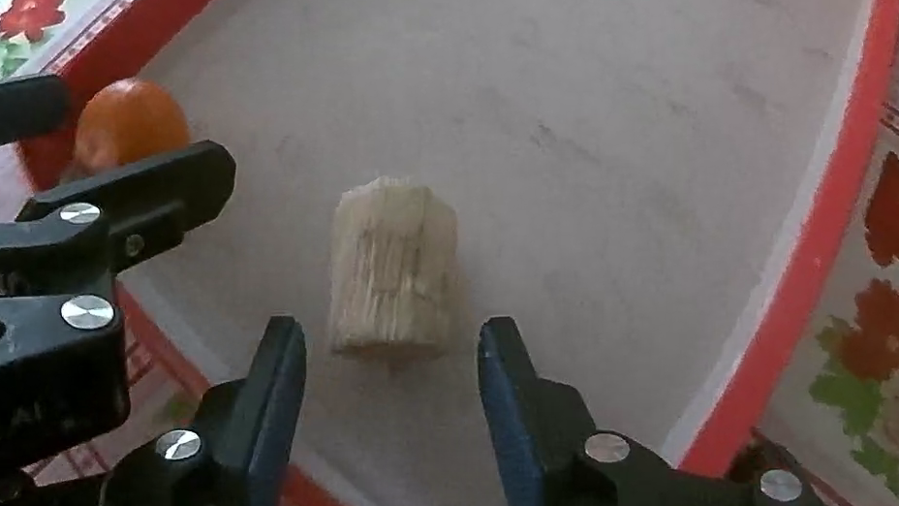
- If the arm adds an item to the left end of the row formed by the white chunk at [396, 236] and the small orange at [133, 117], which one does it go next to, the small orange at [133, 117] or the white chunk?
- The small orange.
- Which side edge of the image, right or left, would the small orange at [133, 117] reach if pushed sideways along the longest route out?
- Right.
